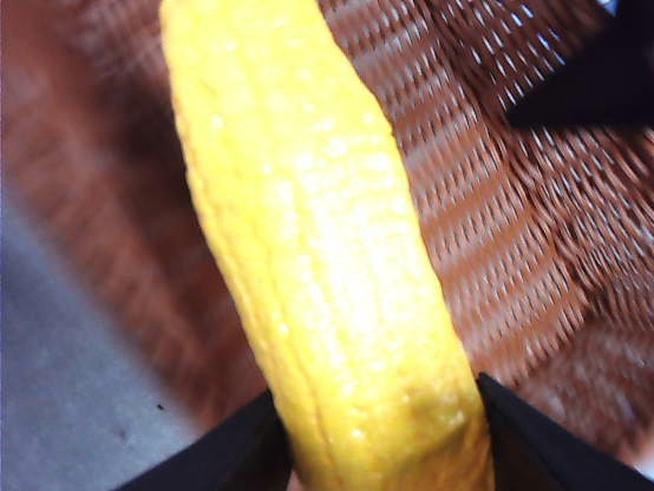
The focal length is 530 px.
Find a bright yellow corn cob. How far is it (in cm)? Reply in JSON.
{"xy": [332, 296], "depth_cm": 12.0}
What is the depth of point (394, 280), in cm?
12.6
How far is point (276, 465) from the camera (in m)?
0.135
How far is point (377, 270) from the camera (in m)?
0.124
